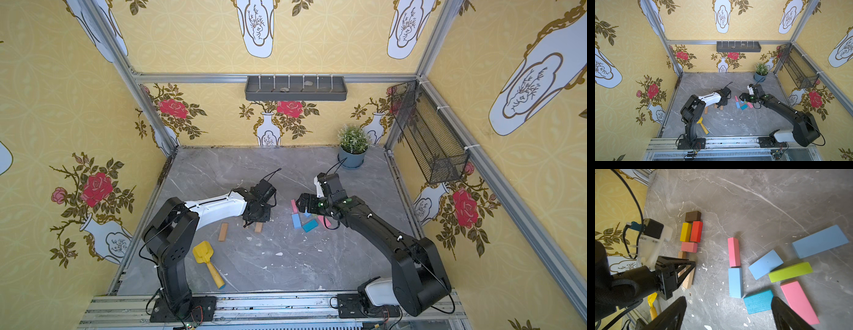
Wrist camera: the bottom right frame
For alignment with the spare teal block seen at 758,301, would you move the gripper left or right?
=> For the spare teal block seen at 758,301, it's right.
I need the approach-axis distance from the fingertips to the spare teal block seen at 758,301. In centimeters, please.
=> Estimated 5.4 centimeters.
